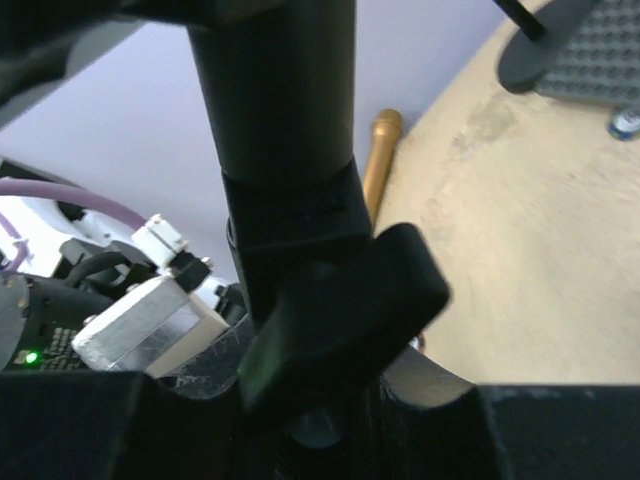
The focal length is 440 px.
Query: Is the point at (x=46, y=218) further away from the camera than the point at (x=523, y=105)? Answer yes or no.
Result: No
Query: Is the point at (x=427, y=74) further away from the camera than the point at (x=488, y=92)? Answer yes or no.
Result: Yes
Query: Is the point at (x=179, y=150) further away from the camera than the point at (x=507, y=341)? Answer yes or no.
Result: Yes
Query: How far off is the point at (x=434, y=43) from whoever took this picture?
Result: 63.1cm
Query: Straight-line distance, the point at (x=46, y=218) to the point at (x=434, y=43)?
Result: 54.8cm
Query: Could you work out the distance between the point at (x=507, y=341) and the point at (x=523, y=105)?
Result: 25.7cm
